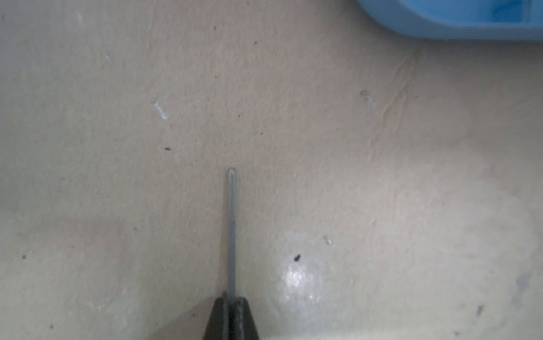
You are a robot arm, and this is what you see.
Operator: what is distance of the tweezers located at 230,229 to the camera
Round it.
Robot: It's about 9 cm away.
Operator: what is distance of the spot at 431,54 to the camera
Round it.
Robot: It's about 10 cm away.
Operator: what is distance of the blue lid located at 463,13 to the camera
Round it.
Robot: It's about 10 cm away.
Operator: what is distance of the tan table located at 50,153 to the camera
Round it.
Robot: It's about 7 cm away.
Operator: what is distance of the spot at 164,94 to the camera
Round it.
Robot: It's about 8 cm away.
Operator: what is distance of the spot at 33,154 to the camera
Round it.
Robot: It's about 7 cm away.
